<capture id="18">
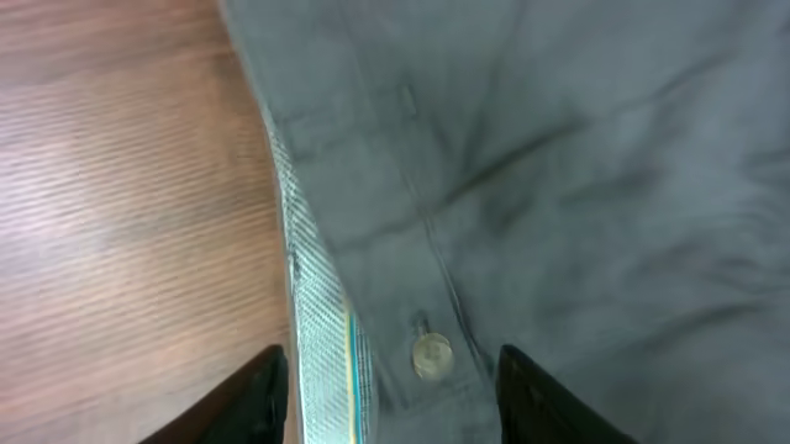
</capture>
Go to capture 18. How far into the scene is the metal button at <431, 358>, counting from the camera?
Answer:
around 6.4in
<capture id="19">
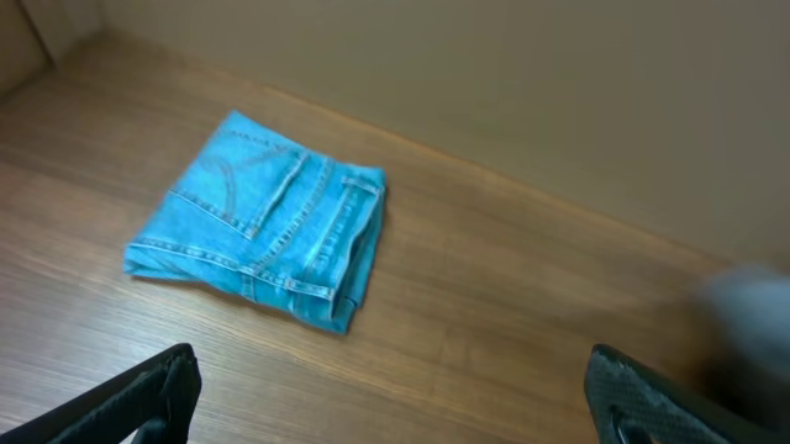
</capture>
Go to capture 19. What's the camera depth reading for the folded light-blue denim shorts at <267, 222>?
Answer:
around 17.8in
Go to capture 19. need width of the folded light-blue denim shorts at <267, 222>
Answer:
around 9.6in
